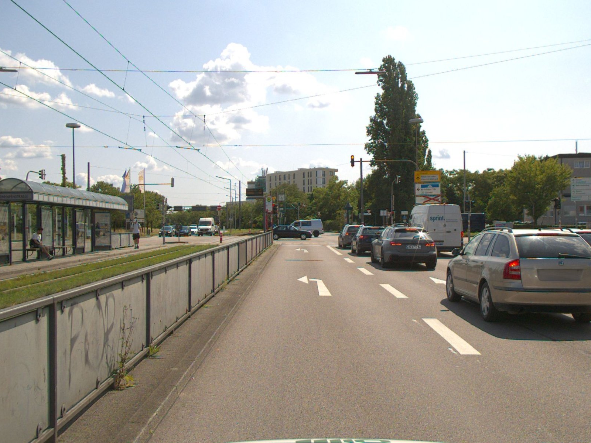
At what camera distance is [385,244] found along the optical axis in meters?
21.3

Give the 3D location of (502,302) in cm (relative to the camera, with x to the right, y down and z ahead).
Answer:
(318, 119, 911)

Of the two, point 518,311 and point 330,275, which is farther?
point 330,275

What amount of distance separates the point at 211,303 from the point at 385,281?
6311 mm

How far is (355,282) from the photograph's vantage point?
15.5m

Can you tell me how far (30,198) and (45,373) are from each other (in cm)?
2015

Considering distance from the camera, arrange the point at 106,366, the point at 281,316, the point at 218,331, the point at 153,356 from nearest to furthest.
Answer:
1. the point at 106,366
2. the point at 153,356
3. the point at 218,331
4. the point at 281,316

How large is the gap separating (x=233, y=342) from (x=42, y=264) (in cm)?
1652

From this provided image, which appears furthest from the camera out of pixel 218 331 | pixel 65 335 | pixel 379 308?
pixel 379 308

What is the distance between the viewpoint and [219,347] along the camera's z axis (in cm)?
745

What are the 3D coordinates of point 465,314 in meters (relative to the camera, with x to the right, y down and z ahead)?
(2.89, 1.51, 10.09)

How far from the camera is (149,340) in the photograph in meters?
6.38

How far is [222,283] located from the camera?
13.0m

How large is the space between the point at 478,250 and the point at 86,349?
796cm

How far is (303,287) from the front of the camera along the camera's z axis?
46.9 feet

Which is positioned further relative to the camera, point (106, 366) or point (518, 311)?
point (518, 311)

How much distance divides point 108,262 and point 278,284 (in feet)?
40.8

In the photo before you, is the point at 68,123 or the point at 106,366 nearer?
the point at 106,366

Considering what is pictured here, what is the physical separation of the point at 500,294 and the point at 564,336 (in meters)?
1.19

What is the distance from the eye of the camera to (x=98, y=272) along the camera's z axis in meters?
19.4

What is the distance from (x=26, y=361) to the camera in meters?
3.52

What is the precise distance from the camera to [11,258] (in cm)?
2344

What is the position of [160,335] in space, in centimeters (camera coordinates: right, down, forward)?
(-155, 124, 687)
